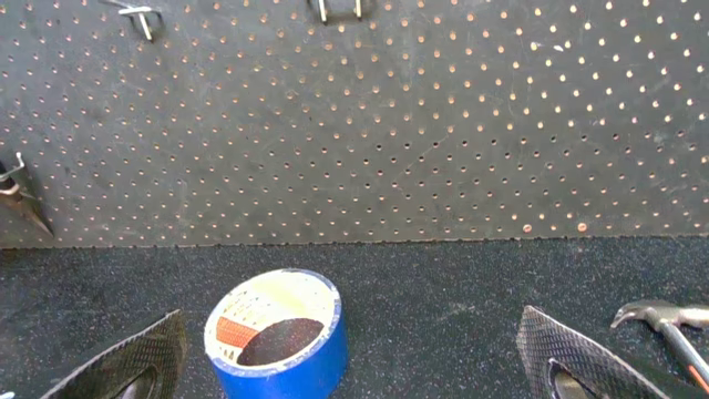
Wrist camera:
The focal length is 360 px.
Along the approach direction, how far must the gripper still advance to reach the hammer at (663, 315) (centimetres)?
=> about 11.6 centimetres
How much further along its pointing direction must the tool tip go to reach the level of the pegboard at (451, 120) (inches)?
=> about 9.3 inches
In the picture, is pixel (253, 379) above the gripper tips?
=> no
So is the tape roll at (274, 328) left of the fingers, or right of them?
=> left
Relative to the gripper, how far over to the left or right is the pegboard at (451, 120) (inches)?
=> right: 3.2 inches
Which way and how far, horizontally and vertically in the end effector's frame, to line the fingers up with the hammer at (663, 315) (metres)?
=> right: 0.215 metres, then down: 0.115 metres
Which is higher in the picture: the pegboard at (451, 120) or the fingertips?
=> the pegboard at (451, 120)
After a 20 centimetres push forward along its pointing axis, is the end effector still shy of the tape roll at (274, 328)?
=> no
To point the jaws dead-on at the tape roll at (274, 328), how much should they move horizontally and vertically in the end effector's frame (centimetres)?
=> left: 6.5 centimetres, then down: 15.1 centimetres
